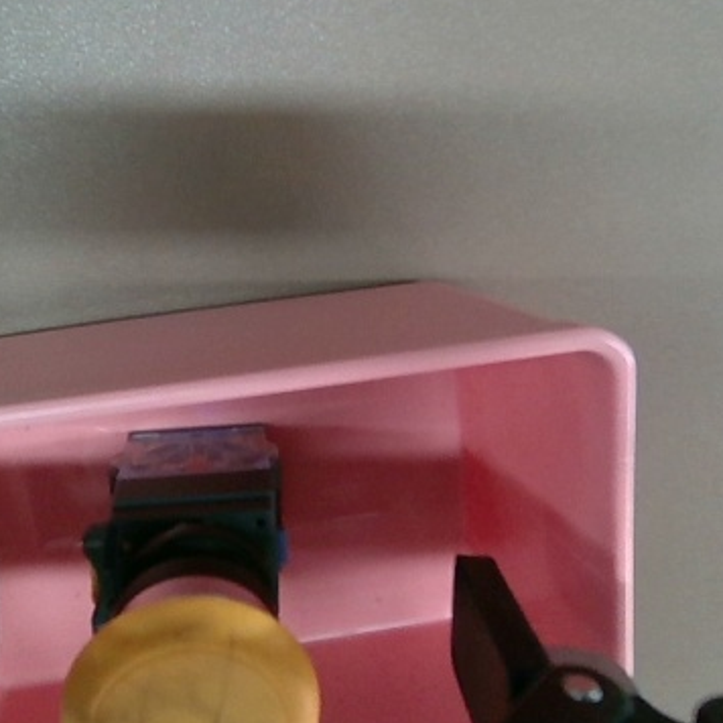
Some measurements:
Q1. Of two statements, 'the pink bin @ [137, 386] is left of the centre' and 'the pink bin @ [137, 386] is right of the centre', which is true, the second or the first?
A1. The first

Q2. Sorting detections by x descending, would the pink bin @ [137, 386] come after or before an object sitting exactly at the image centre?
A2. After

